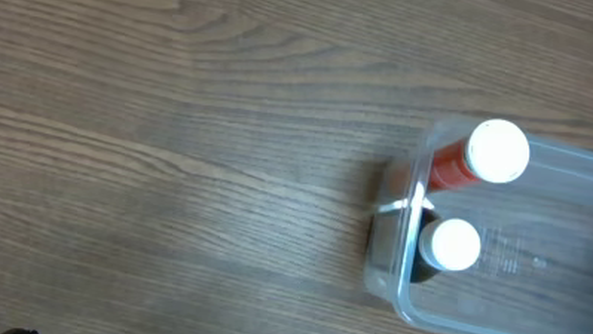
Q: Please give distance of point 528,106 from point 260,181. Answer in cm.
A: 24.5 cm.
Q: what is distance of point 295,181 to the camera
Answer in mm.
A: 384 mm.
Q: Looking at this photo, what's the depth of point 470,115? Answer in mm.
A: 422 mm.
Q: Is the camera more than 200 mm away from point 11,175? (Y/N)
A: Y.
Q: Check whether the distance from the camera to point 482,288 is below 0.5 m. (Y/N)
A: Y.
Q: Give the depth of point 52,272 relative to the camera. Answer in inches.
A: 13.3 in.
